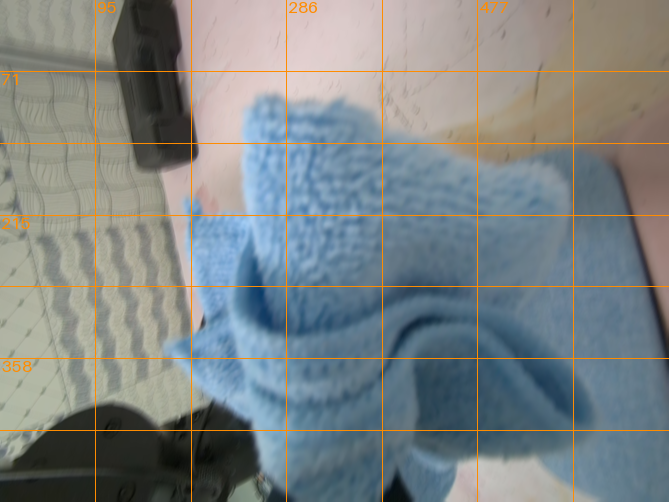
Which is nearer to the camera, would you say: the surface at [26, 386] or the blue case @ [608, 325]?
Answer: The blue case @ [608, 325]
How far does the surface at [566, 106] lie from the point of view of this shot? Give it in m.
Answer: Approx. 0.143 m
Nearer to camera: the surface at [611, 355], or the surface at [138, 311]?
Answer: The surface at [611, 355]
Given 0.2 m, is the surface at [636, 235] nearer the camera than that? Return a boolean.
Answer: True
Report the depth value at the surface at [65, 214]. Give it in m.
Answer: Approx. 0.609 m
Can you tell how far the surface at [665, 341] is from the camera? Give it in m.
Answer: Approx. 0.117 m
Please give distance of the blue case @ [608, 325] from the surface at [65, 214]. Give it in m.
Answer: Approx. 0.865 m
